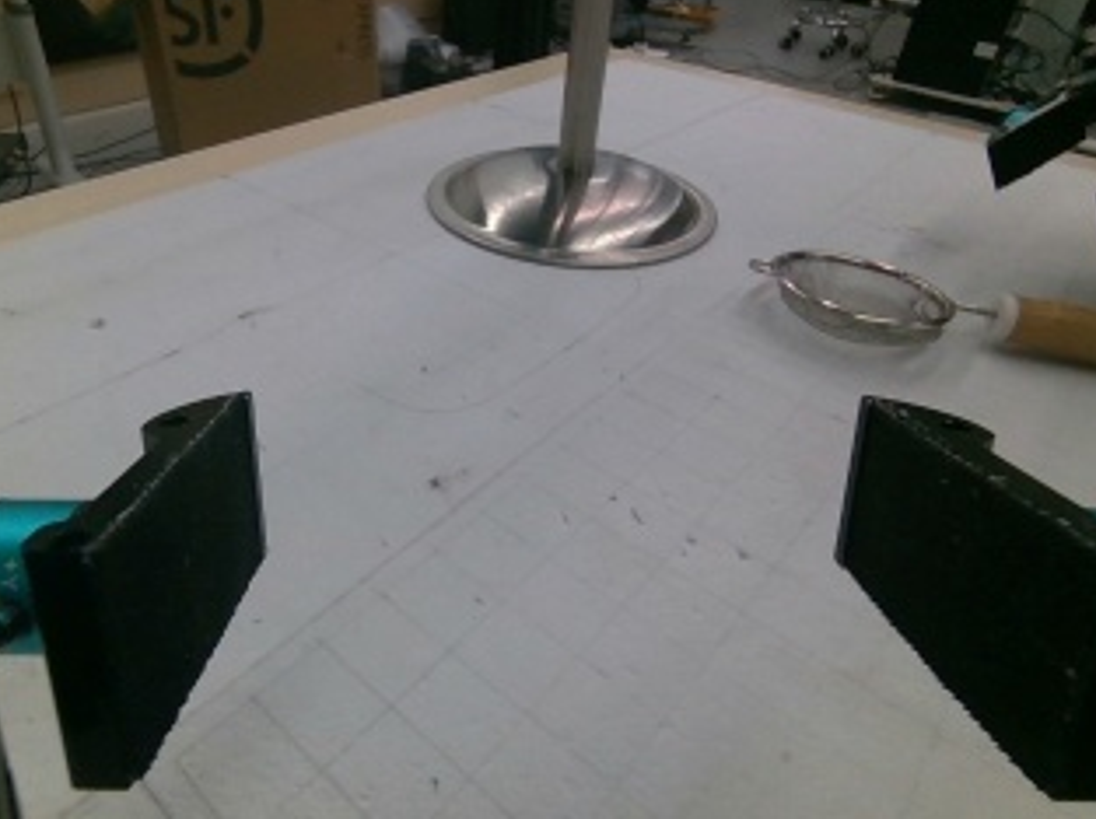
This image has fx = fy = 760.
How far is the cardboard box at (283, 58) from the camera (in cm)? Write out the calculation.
Physical size ≈ 53.4 cm
Endpoints: (146, 67), (376, 52)
Size in the image = √((376 − 146)² + (67 − 52)²) = 230 px
Distance = focal length × physical size / size in the image = 760 × 53.4 / 230 = 176.5 cm
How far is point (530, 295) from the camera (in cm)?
31.9
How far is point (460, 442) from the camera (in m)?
0.24
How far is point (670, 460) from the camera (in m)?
0.24
